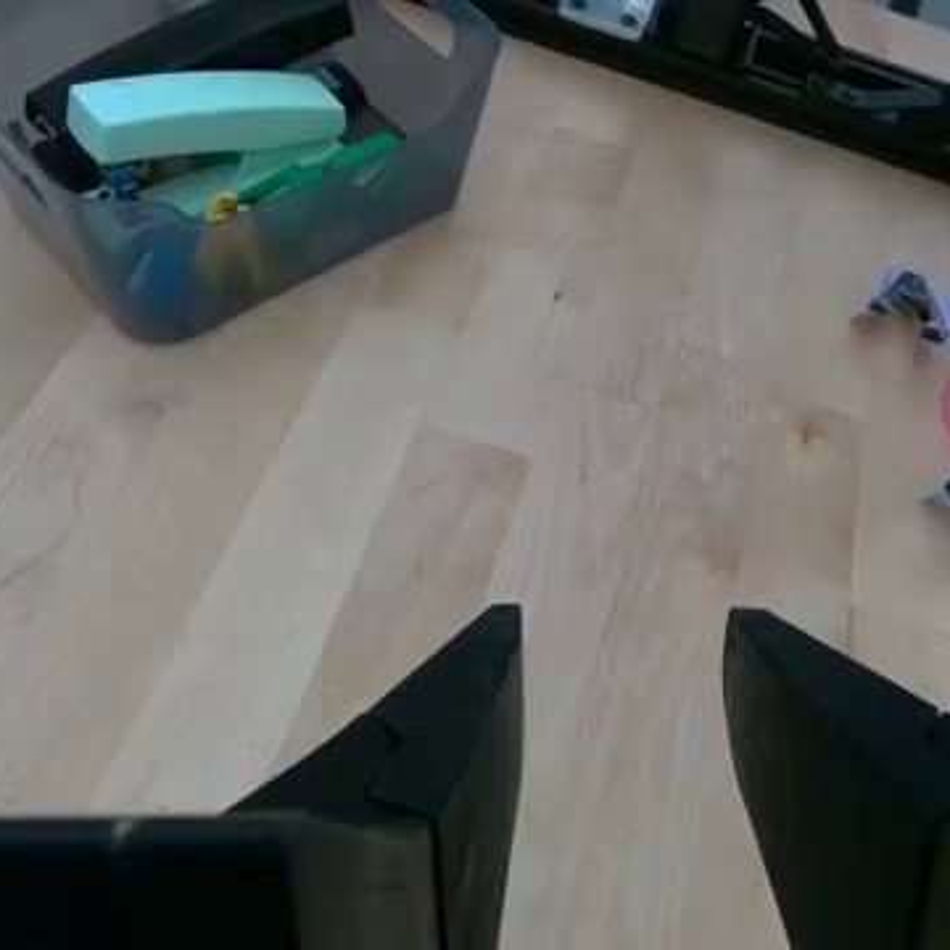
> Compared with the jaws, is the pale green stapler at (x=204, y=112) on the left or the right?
Left.
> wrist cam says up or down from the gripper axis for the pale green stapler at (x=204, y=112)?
Up.
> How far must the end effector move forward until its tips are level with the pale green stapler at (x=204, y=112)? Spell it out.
Twenty-seven centimetres.
